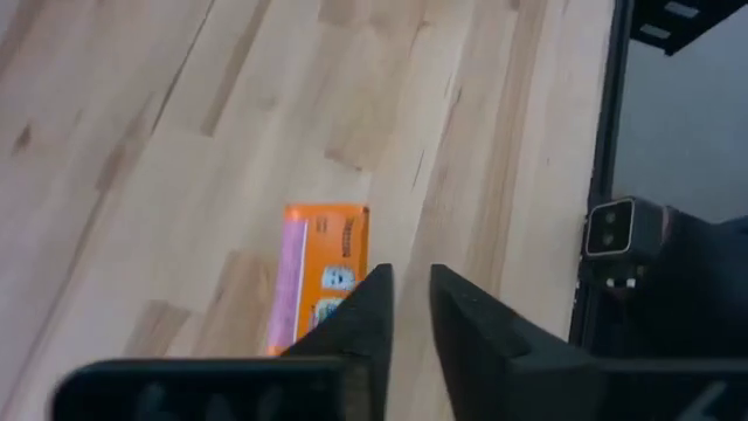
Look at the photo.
Prompt: Gripper aimed at the orange box at column 325, row 228, within 2 cm?
A) Yes
B) No
Response: B

Prompt: Tool tip moves 4 cm along its heading. Still short of the orange box at column 325, row 228 afterwards?
A) No
B) Yes
Response: B

